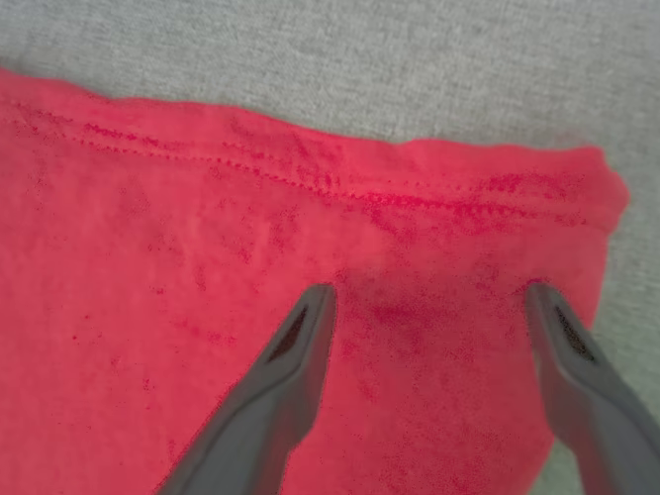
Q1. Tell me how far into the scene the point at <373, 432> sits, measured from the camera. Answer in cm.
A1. ~12.6 centimeters.

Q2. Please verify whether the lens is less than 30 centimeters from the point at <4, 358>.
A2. Yes.

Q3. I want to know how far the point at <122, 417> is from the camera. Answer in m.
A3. ~0.141 meters.

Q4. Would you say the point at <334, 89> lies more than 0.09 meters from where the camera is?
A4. Yes.

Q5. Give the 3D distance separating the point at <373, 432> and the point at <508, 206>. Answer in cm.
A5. ~7.1 centimeters.

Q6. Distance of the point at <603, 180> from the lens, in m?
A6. ~0.125 meters.

